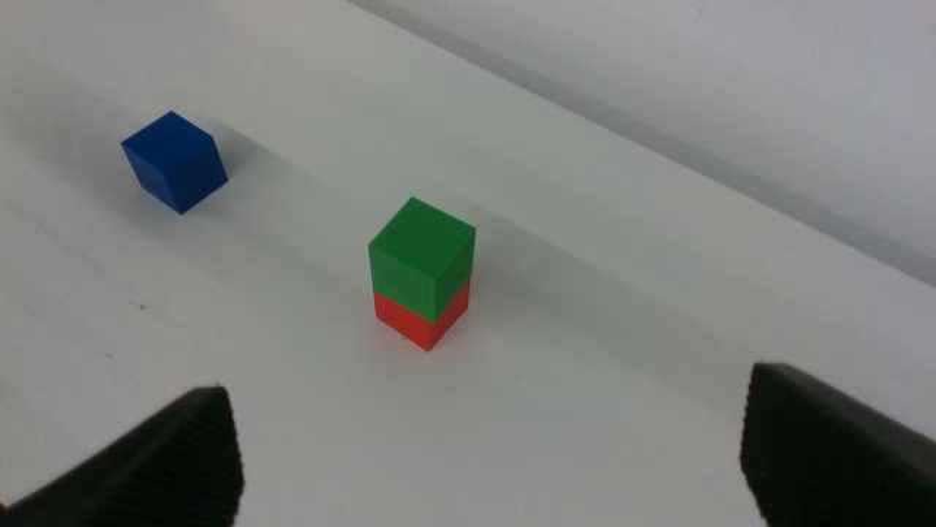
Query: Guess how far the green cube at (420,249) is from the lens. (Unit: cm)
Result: approximately 42.2 centimetres
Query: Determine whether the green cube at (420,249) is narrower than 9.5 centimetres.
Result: yes
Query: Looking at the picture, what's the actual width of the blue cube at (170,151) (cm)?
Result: approximately 6.9 centimetres
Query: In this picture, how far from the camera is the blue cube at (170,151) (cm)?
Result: approximately 51.0 centimetres
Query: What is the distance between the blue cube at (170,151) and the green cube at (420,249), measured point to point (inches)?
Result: approximately 9.0 inches
